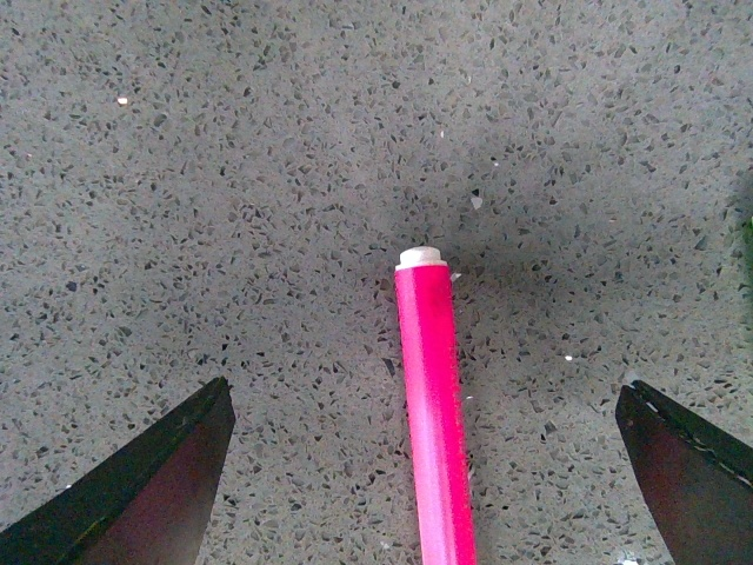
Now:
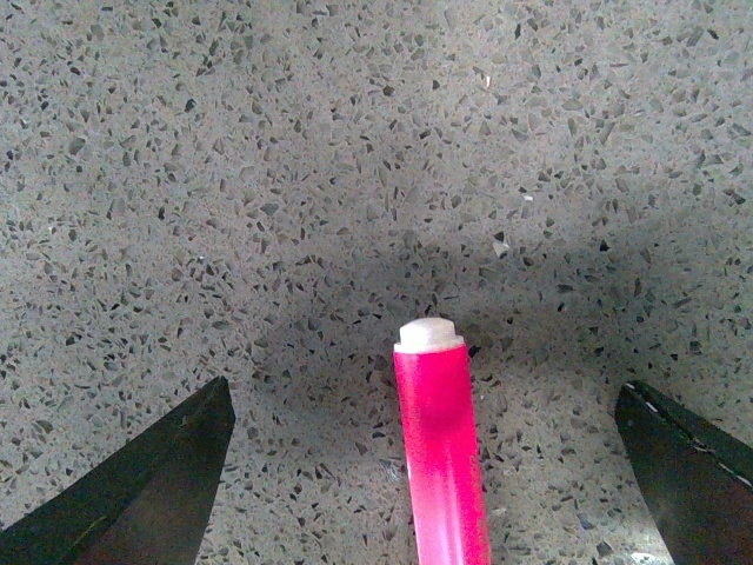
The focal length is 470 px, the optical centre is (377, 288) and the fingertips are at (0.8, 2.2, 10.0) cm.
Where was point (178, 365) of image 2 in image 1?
[230, 285]
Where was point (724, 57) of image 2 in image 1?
[640, 66]
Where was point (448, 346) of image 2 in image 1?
[435, 263]
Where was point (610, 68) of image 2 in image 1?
[558, 72]
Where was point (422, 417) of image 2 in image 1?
[416, 315]
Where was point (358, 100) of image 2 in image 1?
[373, 91]
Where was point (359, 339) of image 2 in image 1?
[369, 266]
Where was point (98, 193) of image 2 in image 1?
[174, 155]
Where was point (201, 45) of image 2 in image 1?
[258, 48]
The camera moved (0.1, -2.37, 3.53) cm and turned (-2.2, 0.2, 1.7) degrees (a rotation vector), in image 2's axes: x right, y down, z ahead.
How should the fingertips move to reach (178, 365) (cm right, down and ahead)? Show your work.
In image 1: (230, 285)
Lens distortion: small
Without the rotation = (230, 285) rotated by (2.2, -0.2, -1.7) degrees = (228, 271)
Parallax in y = 271 − 365 = -94 px
Pixels from centre = 271 − 288 = -17 px
Depth = (focal length × move down − pixels from centre × move ahead) ÷ parallax = (470 × (-2.37) − (-17) × 3.53) ÷ (-94) = (-1113.9 − (-60.01)) ÷ (-94) = -1053.89 ÷ (-94) = 11.2 cm
Right of the camera = (x − centre x) × depth ÷ focal length = (178 − 377) × 11.2 ÷ 470 = -4.7 cm
Down from the camera = (y − centre y) × depth ÷ focal length = (365 − 288) × 11.2 ÷ 470 = 1.8 cm
Offset = (right, down, depth) − fingertips = (-4.7, 1.8, 11.2) − (0.8, 2.2, 10.0) = (-5.5, -0.4, 1.2) cm
If I closed now, would that point be between the fingertips? no
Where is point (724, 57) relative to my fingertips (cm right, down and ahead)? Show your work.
In image 1: (640, 66)
Lens distortion: small
Without the rotation = (640, 66) rotated by (2.2, -0.2, -1.7) degrees = (636, 36)
Parallax in x = 636 − 724 = -88 px
Pixels from centre = 636 − 377 = 259 px
Depth = (focal length × move right − pixels from centre × move ahead) ÷ parallax = (470 × 0.1 − 259 × 3.53) ÷ (-88) = (47 − 914.27) ÷ (-88) = -867.27 ÷ (-88) = 9.9 cm
Right of the camera = (x − centre x) × depth ÷ focal length = (724 − 377) × 9.9 ÷ 470 = 7.3 cm
Down from the camera = (y − centre y) × depth ÷ focal length = (57 − 288) × 9.9 ÷ 470 = -4.9 cm
Offset = (right, down, depth) − fingertips = (7.3, -4.9, 9.9) − (0.8, 2.2, 10.0) = (6.5, -7.1, -0.1) cm
If I closed now, would that point be between the fingertips? no
